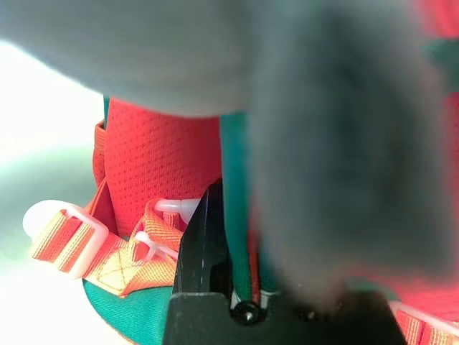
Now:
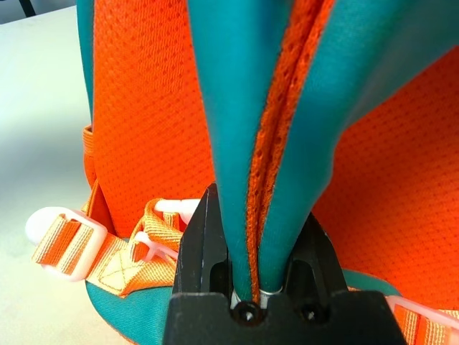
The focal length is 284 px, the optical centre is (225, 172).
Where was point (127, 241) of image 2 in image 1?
[127, 240]
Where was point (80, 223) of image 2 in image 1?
[81, 222]
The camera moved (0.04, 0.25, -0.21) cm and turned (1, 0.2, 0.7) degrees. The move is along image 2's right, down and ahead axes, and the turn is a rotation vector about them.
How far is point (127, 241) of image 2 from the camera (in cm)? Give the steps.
Match in image 1: (127, 240)
Lens distortion: small
Corrected for the turn = (127, 240) rotated by (-1, -0.2, -0.7) degrees = (126, 247)
Parallax in y = 247 - 241 = 6 px, too small to triangulate
Estimated depth ≈ 14.3 cm
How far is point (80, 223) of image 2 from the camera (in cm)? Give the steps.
Match in image 1: (81, 222)
Lens distortion: small
Corrected for the turn = (81, 222) rotated by (-1, -0.2, -0.7) degrees = (80, 229)
Parallax in y = 229 - 223 = 6 px, too small to triangulate
Estimated depth ≈ 13.8 cm
